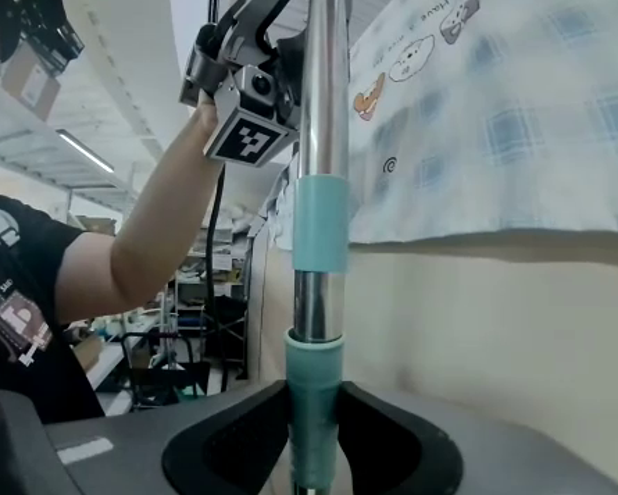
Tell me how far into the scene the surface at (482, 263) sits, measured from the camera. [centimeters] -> 12.9 cm, roughly.
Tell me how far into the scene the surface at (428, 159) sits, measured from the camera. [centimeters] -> 17.0 cm, roughly.
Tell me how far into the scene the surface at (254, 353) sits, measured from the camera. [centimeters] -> 153.8 cm, roughly.
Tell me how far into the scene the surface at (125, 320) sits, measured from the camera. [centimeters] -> 127.6 cm, roughly.
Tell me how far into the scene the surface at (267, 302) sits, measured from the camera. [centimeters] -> 119.0 cm, roughly.
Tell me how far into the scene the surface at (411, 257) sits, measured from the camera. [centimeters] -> 19.9 cm, roughly.
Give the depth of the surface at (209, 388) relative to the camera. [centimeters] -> That's 175.8 cm.
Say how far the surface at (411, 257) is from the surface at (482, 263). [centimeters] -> About 7.5 cm, straight-line.
